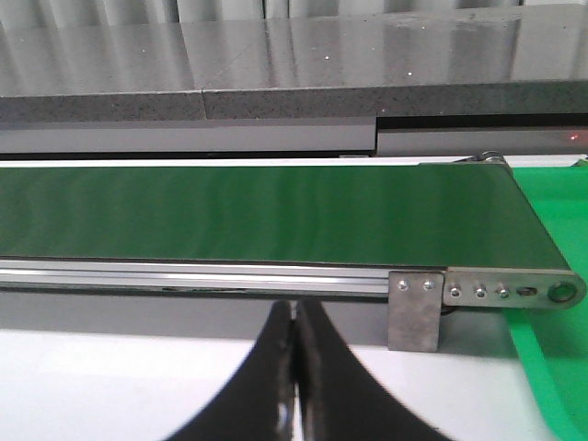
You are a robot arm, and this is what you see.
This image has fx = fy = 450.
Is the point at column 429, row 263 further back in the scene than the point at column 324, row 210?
no
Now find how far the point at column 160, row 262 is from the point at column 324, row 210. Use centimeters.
12.9
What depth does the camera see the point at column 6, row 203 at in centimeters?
40.7
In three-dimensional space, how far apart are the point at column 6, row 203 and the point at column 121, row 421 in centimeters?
23.3
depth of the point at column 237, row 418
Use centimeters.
6.7
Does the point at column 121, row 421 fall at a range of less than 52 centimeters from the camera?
yes
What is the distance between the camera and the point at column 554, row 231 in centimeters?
42.9
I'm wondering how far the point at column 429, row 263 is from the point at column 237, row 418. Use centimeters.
24.0
